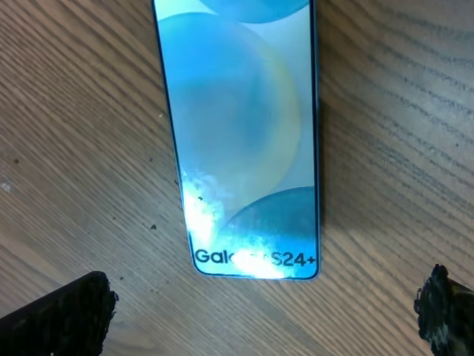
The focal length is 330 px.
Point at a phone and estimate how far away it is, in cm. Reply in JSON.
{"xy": [238, 50], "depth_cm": 15.0}
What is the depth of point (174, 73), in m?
0.158
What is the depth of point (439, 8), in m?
0.143
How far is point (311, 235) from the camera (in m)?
0.176
